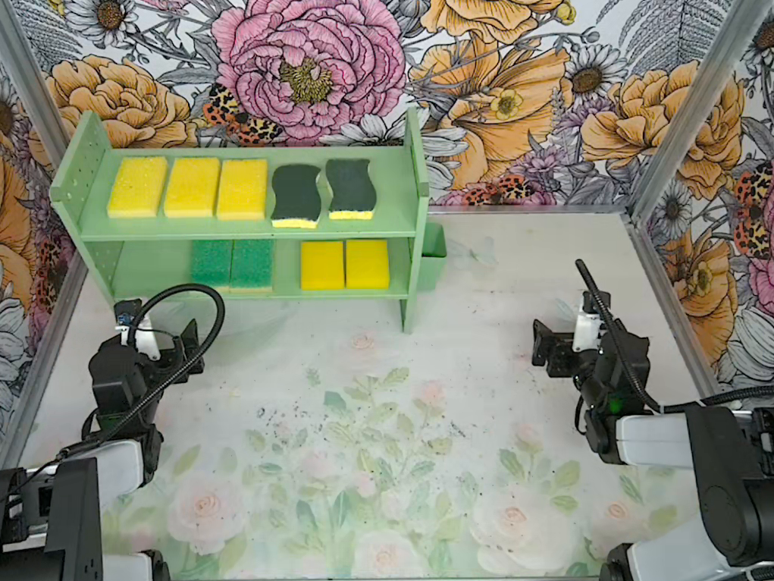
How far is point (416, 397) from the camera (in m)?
0.967
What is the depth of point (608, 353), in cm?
74.3
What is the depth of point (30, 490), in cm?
49.6
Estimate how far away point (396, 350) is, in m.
1.033
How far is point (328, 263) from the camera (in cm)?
95.8
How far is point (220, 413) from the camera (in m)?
0.950
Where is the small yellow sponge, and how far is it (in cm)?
(321, 261), 96.0 cm
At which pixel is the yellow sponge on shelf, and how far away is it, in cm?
(367, 261), 96.2 cm
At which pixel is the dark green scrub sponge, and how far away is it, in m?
(353, 199), 0.846 m
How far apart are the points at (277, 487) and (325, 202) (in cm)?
43.3
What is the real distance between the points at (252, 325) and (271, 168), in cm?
31.0
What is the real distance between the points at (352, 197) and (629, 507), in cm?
61.1
